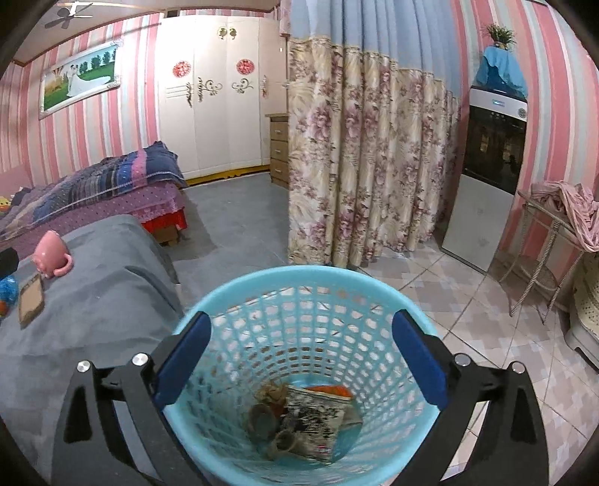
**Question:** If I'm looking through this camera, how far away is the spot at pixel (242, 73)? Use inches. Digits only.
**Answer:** 82.5

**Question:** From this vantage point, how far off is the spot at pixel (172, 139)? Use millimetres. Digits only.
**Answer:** 2037

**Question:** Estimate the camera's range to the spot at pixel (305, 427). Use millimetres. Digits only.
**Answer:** 264

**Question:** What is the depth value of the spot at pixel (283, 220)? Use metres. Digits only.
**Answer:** 1.592

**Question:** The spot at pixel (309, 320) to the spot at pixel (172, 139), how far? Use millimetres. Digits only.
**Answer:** 2559

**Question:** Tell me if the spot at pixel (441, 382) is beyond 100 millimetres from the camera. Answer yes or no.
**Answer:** no

